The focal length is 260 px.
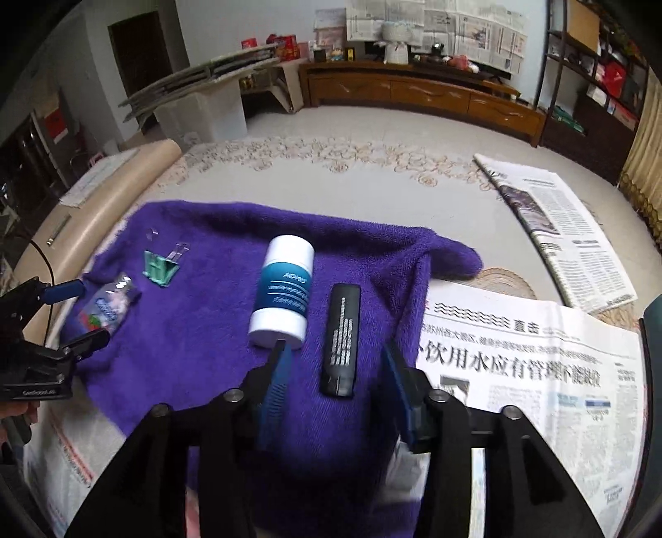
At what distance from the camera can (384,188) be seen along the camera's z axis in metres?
0.273

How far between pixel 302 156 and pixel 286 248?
0.221 meters

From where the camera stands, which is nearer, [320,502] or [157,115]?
[320,502]

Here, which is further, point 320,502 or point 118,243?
point 118,243

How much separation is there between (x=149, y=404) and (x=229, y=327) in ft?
0.320

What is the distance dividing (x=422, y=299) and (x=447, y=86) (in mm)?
1856

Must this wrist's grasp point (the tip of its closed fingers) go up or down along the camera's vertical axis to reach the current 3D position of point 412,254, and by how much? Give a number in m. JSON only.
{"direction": "up", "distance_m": 0.056}

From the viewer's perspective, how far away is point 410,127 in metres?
1.322

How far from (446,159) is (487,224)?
13.9 cm

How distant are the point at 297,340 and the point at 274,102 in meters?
2.304

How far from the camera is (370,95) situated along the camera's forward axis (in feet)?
4.802

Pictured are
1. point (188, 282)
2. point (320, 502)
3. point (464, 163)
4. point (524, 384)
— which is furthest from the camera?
point (464, 163)

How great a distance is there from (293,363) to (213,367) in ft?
0.202

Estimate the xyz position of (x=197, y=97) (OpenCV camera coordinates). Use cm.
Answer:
(-69.8, -93.4, 88.8)

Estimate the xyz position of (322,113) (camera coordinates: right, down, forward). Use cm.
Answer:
(-9.4, -121.9, 154.0)

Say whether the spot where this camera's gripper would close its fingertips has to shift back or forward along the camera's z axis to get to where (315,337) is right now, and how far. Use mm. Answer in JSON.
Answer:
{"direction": "forward", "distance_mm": 44}

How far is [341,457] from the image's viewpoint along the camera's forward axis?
12.7 centimetres

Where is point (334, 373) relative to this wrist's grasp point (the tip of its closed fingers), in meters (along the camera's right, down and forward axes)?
(-0.002, 0.019, 0.018)

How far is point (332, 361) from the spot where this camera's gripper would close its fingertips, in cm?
2.6

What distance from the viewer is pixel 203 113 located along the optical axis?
1.002m

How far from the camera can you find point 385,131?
129.1cm

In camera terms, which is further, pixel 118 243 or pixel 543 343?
pixel 118 243

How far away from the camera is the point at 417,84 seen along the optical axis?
4.225 ft

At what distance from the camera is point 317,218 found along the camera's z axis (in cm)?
19.5

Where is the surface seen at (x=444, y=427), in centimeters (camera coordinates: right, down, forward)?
(3.2, 4.2, 6.0)

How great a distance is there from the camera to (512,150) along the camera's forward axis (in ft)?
3.929

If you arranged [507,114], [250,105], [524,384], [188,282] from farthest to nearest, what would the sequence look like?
[250,105] → [507,114] → [188,282] → [524,384]
